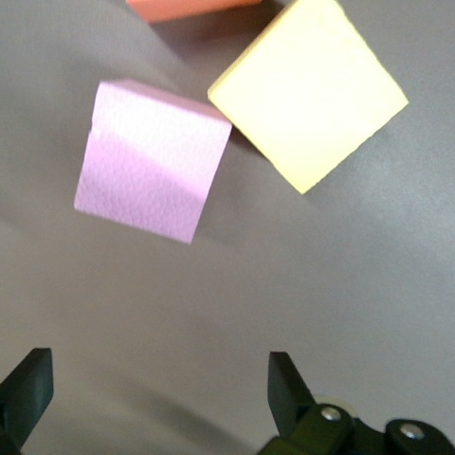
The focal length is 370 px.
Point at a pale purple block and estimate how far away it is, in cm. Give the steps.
Position in the image: (156, 141)
Edge pixels: (88, 140), (213, 177)
Span in pixels = √((213 - 88)² + (177 - 140)²) = 130 px
True span ≈ 5.8 cm
Depth = focal length × true span / span in pixels = 370 × 5.8 / 130 = 16.5 cm
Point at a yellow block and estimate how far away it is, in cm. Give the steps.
Position in the image: (308, 92)
Edge pixels: (259, 36), (362, 142)
Span in pixels = √((362 - 259)² + (142 - 36)²) = 148 px
True span ≈ 6.4 cm
Depth = focal length × true span / span in pixels = 370 × 6.4 / 148 = 16.0 cm
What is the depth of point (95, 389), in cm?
30.6
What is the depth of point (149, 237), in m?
0.25
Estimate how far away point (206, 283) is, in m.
0.26
